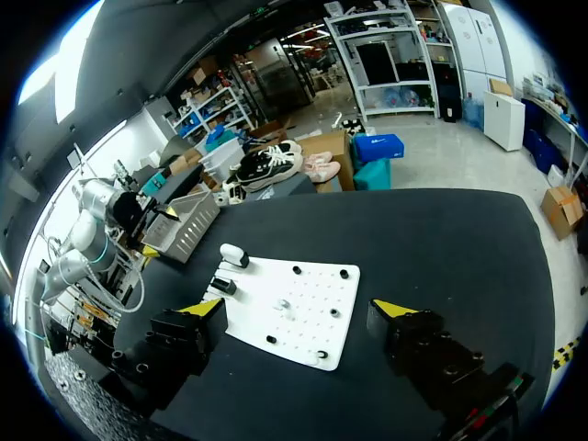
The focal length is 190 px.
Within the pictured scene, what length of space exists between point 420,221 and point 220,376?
435mm

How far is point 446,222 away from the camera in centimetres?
26.4

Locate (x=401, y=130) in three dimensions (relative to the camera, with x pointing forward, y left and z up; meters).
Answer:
(1.960, -1.297, 1.259)

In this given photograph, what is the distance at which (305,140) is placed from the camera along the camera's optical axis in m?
1.37

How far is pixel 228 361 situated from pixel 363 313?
0.762 feet

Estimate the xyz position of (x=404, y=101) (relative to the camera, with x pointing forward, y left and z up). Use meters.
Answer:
(2.076, -1.578, 1.915)

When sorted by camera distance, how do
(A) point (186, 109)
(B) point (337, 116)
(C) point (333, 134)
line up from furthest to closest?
(A) point (186, 109) > (B) point (337, 116) > (C) point (333, 134)

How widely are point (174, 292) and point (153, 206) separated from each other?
0.23 m

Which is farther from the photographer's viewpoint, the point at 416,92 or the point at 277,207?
the point at 416,92

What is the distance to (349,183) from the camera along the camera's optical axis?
1.17 metres

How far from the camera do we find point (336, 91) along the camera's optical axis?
4203mm

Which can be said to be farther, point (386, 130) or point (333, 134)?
point (386, 130)

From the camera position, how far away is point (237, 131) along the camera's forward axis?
311.4cm

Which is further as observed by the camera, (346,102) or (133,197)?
(346,102)

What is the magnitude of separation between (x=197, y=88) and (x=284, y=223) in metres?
4.24

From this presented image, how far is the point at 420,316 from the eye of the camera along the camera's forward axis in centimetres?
6.8

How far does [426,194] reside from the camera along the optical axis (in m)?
0.32

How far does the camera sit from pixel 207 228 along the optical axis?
0.57m

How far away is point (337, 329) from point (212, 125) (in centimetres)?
439.0

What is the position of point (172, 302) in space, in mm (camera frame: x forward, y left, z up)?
(406, 330, -190)

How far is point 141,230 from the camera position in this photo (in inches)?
13.01

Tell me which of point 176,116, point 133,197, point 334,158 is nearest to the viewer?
point 133,197

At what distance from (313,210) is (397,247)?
19.8 cm
